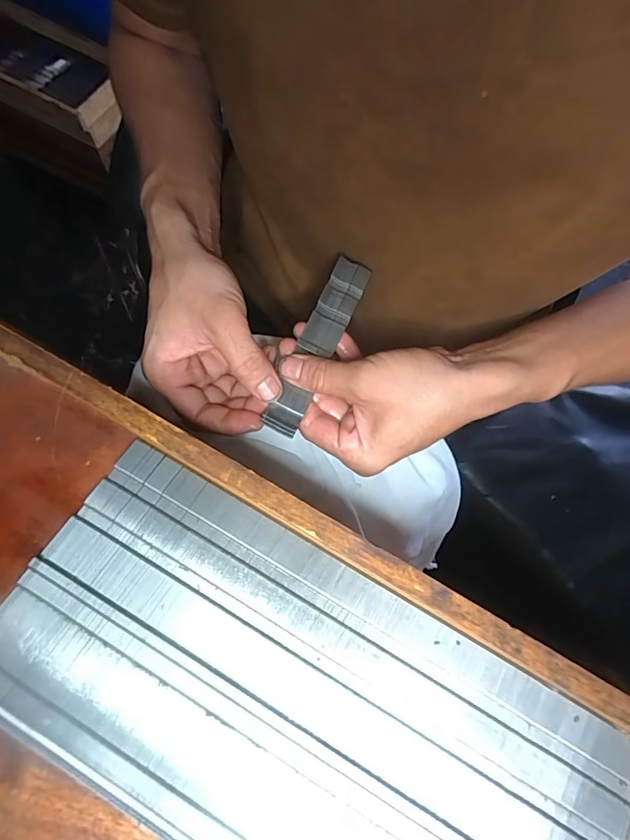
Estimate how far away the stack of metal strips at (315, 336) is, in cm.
32.0
